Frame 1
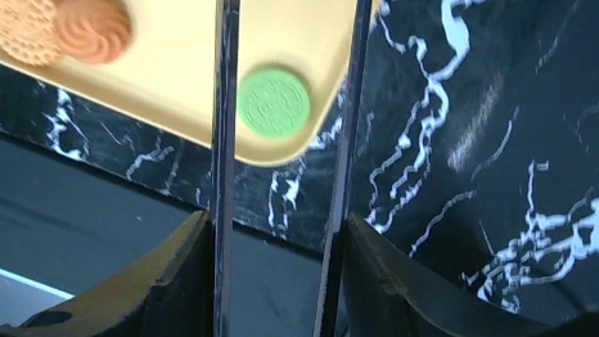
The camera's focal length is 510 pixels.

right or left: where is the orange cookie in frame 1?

left

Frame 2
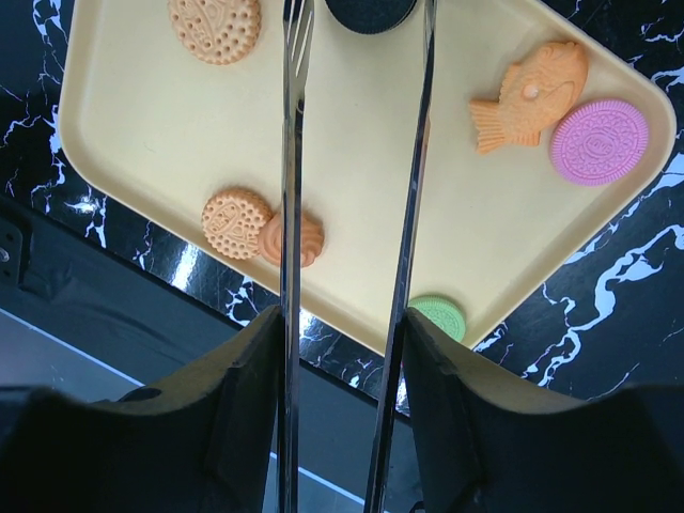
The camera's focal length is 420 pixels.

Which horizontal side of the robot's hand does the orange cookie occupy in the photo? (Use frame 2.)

left

